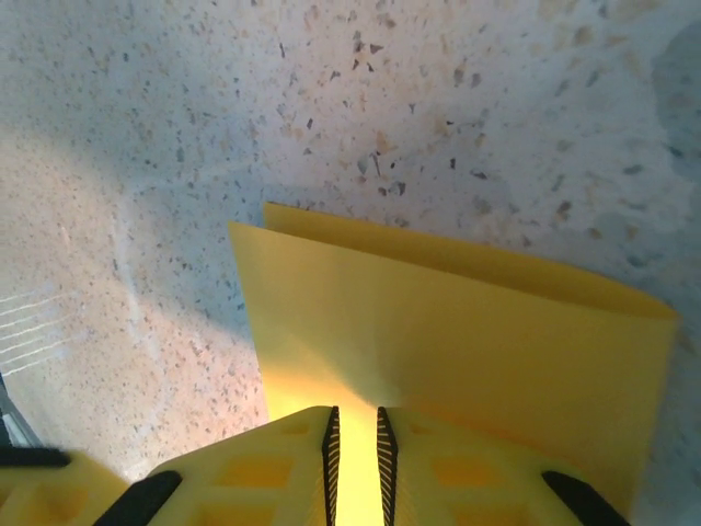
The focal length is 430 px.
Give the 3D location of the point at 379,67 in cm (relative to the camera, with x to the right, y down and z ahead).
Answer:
(0.5, -3.8, 8.2)

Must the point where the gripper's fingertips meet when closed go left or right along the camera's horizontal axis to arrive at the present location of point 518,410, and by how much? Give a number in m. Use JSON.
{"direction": "right", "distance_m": 0.028}

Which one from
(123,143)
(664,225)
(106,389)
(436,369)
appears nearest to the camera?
(664,225)

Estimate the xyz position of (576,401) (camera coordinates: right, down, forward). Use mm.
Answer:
(36, 22, 69)

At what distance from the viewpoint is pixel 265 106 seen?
10.4 cm

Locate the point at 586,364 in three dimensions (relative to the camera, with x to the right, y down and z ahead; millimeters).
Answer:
(37, 15, 67)

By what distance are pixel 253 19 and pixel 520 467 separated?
4.16 inches

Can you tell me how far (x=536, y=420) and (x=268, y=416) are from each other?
9.5cm

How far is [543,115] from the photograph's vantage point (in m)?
0.066

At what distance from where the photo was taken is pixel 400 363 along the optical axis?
9.0cm

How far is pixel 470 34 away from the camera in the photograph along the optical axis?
0.229 feet

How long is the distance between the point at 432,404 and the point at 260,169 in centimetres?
7.1

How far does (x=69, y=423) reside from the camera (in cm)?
35.0

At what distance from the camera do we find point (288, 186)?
4.20 inches

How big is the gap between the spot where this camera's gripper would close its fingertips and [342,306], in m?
0.026

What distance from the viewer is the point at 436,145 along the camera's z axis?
7.9cm

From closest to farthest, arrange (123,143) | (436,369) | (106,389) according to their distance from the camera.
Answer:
(436,369) < (123,143) < (106,389)

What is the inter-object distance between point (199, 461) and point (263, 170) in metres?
0.072

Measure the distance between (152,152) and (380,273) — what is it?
0.101 metres

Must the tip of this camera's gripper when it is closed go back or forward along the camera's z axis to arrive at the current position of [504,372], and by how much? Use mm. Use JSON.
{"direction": "back", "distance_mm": 18}

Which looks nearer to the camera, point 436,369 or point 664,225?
point 664,225

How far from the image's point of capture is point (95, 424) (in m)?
0.296

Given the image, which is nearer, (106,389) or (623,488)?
(623,488)

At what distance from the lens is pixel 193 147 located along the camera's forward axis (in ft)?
0.422

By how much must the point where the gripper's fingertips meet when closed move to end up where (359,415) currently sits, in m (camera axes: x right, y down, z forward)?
(0.000, 0.002, 0.011)

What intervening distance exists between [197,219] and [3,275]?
1.064 ft

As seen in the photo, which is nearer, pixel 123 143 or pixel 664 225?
pixel 664 225
